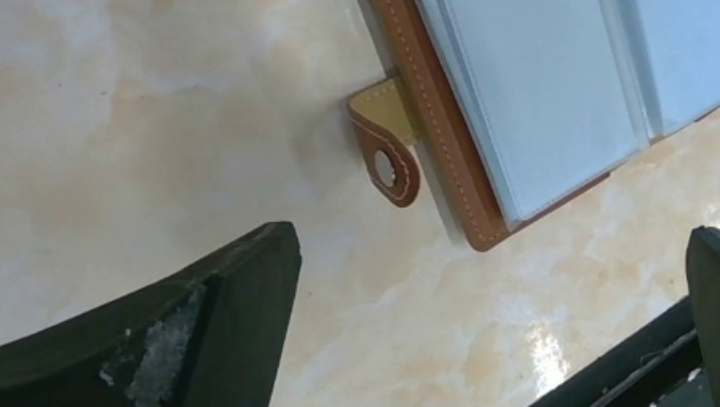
Which one's further back, the surface at (90, 190) or the surface at (275, 264)? Use a full sentence.
Comparing the surface at (90, 190) with the surface at (275, 264), the object at greater depth is the surface at (90, 190).
the surface at (227, 406) vs the surface at (505, 403), which is further away
Use a full sentence.
Of the two, the surface at (227, 406) and the surface at (505, 403), the farther is the surface at (505, 403).
What distance separates the surface at (123, 265) from the camera? Use a full sentence.
The picture puts the surface at (123, 265) at a depth of 19.7 cm.
Can you tell how far the surface at (663, 355) is from the camera? Use a full sentence.
Seen from the camera, the surface at (663, 355) lies at a depth of 27.9 cm.
How far into the scene is the surface at (604, 235), counting from the camera? Use a full sentence.
Measured from the camera, the surface at (604, 235) is 24.7 cm away.
